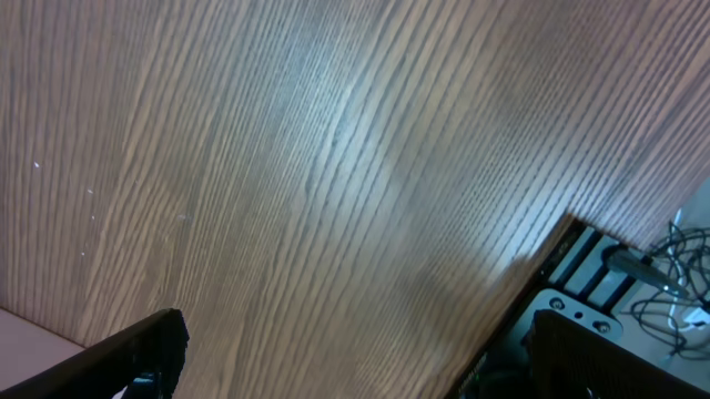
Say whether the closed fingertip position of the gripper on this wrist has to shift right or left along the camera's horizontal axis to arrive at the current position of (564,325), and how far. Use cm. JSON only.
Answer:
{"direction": "right", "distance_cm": 4.7}

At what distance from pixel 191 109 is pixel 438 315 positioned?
0.278 m

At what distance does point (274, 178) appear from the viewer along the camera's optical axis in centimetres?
30.7

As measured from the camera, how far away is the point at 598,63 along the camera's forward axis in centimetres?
24.6

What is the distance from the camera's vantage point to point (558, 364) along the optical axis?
80 mm

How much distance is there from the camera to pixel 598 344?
0.070m

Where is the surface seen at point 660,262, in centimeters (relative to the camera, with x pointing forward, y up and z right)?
(27.1, -4.9, 23.5)

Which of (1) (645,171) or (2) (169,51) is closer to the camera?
(1) (645,171)

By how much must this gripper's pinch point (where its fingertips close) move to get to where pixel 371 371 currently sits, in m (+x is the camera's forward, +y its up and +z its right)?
(0.249, -0.132, 0.019)

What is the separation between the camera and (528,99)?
0.259 meters

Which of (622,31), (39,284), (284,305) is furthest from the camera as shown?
(39,284)

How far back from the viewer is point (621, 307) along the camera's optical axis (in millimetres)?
274

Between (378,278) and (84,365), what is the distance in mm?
265

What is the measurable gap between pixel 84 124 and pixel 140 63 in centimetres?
8.3

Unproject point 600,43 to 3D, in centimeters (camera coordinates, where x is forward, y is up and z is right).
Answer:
(24.3, 10.5, 17.0)

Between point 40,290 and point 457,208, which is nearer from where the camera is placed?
point 457,208

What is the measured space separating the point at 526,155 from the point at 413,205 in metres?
0.093

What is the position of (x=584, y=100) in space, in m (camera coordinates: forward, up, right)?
(0.254, 0.070, 0.165)

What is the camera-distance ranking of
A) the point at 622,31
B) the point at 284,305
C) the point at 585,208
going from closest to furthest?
the point at 622,31 < the point at 585,208 < the point at 284,305

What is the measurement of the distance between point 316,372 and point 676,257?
32.0 centimetres

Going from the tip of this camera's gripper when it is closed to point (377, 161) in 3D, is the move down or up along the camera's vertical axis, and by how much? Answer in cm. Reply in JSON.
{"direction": "up", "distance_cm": 6.4}

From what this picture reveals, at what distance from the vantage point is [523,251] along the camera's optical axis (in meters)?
0.290

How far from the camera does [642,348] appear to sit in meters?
0.292

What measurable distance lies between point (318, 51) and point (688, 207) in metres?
0.297

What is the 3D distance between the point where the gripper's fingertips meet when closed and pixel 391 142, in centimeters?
20.7

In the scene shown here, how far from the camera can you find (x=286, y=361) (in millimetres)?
357

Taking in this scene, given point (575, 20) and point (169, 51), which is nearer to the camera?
point (575, 20)
